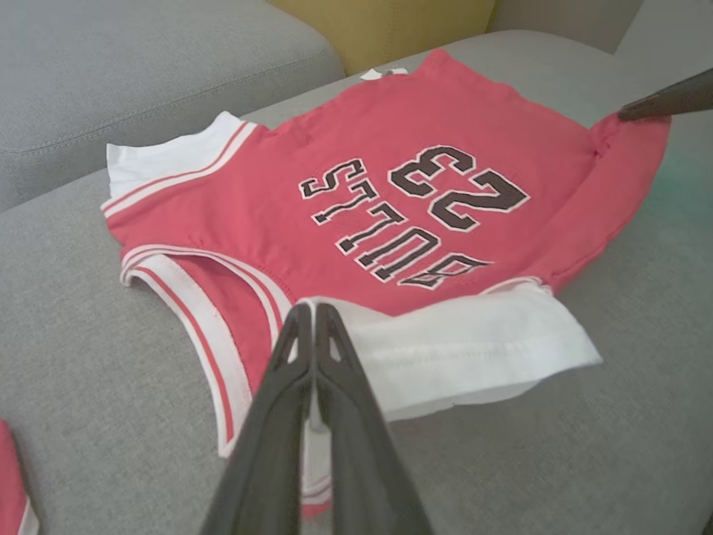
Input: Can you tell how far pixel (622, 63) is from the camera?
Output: about 0.559 meters
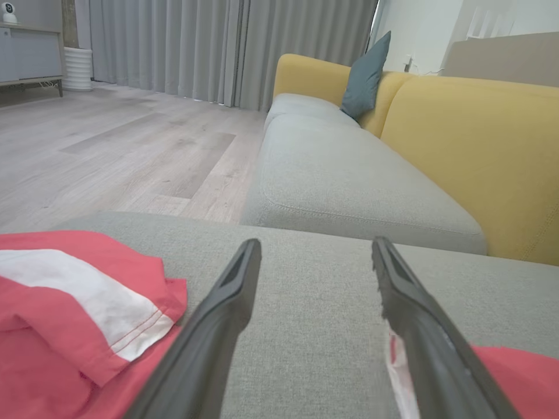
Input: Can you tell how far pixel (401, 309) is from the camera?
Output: about 0.073 meters
